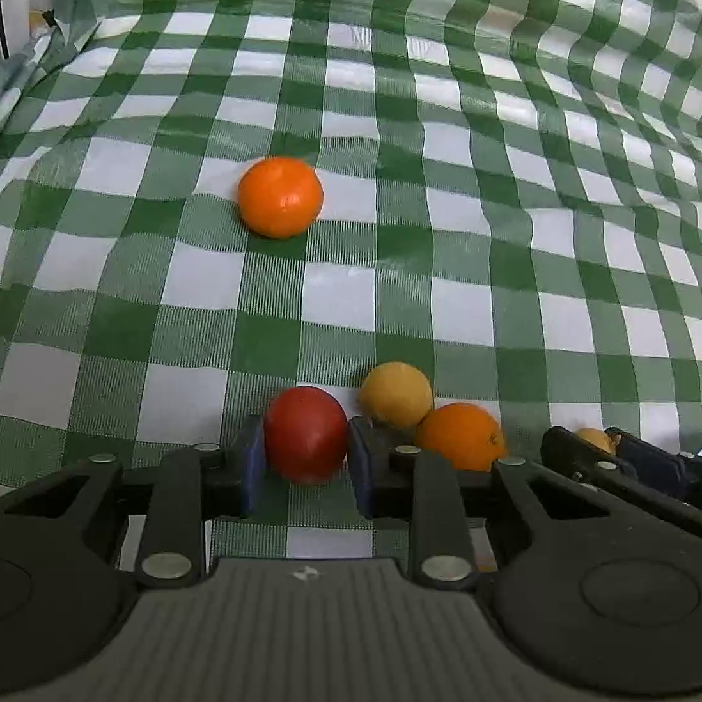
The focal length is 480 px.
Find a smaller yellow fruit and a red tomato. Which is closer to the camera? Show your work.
Smaller yellow fruit: at (394, 394), depth ~ 17.8 cm
Red tomato: at (306, 423), depth ~ 14.1 cm
Compare the depths: 14.1 < 17.8
Closer to the camera: red tomato
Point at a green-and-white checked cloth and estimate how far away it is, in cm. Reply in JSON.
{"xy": [558, 109], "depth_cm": 31.4}
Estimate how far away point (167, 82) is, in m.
0.273
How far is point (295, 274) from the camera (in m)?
0.217
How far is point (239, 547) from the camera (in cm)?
15.8
